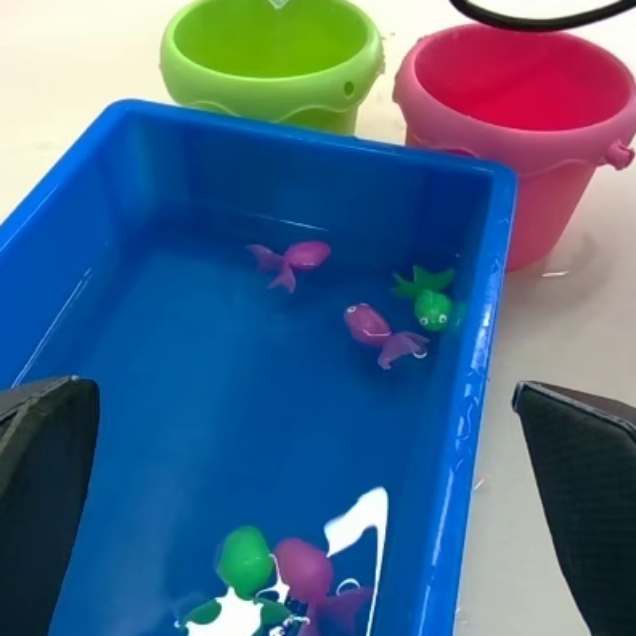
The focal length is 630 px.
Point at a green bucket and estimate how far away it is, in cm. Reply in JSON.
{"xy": [304, 36], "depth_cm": 35.4}
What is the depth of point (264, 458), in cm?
25.0
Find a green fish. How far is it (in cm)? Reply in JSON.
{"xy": [432, 307], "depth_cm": 27.5}
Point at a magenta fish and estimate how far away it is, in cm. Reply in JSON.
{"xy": [304, 256], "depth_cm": 31.1}
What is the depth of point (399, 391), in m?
0.27
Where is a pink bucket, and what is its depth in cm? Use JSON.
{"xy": [540, 103], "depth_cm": 33.3}
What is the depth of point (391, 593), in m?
0.20
